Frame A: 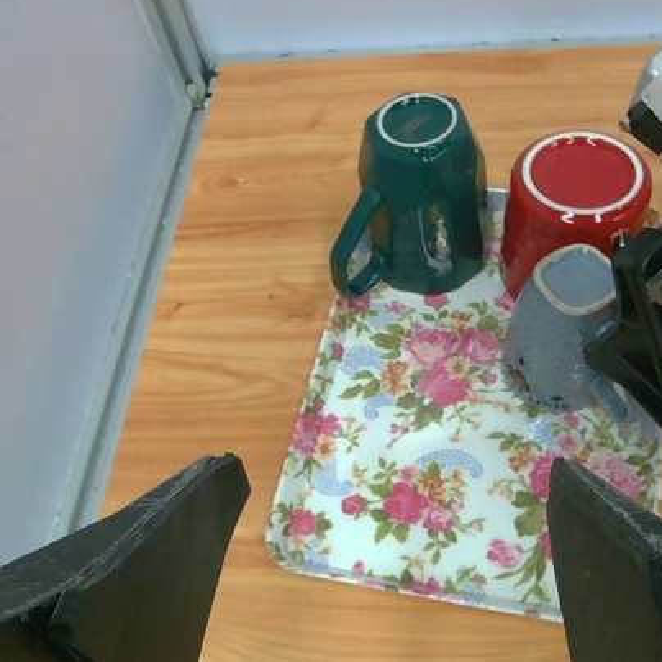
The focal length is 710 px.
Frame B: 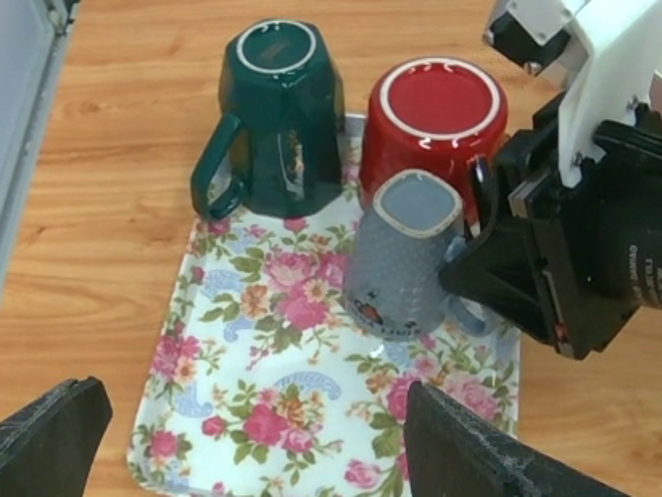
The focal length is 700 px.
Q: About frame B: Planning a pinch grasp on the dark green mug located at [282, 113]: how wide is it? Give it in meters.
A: 0.079
